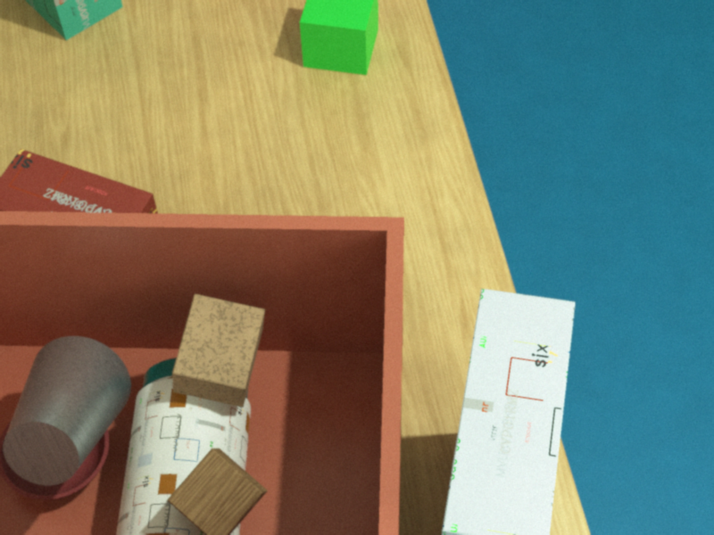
(1) Jaw opening for the box at pixel column 218, row 350 (cm)? A rough figure will do. Number only.
Solution: 5
(2) Would you say the cup or the cube at pixel column 339, row 34 is farther from the camera?
Solution: cube
(3) For my lab report, what is the width of the cup (cm)? A rough figure will do. Number only.
Solution: 6
(4) Report the longest visible dimension of the cup. In cm, please. A rough figure will do. Number only.
Solution: 11
